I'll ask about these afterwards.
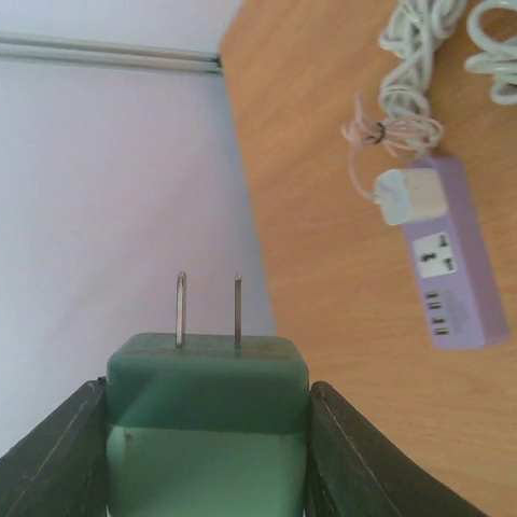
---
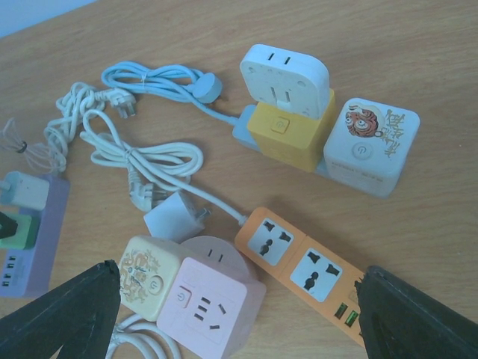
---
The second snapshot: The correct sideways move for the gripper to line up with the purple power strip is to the left.
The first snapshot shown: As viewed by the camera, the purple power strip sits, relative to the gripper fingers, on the right.
